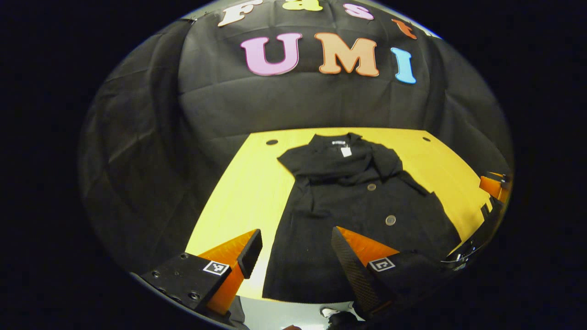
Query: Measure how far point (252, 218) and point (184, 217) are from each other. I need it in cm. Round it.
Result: 54 cm
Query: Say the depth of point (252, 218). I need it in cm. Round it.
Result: 28 cm
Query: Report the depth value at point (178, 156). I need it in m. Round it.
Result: 0.58 m
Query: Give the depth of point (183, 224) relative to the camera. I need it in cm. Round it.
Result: 50 cm
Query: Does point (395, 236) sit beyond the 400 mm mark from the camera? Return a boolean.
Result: false
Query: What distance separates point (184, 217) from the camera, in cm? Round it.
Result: 52 cm
